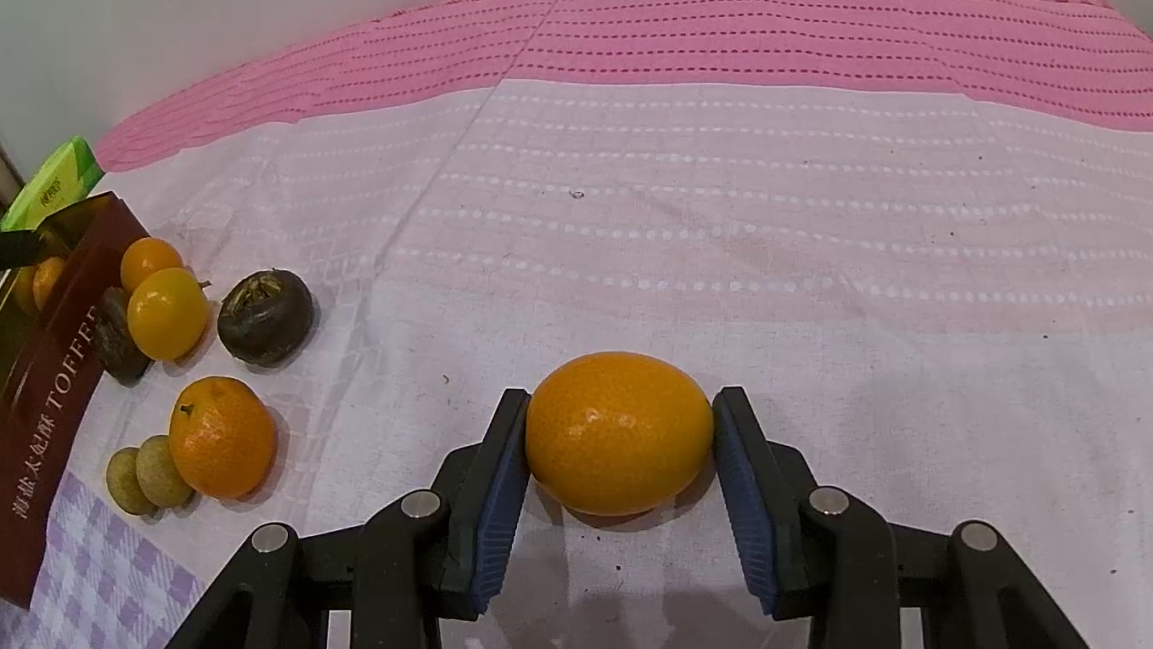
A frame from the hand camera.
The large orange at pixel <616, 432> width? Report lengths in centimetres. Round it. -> 4 centimetres wide.
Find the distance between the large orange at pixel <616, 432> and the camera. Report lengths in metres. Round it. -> It's about 0.10 metres away.
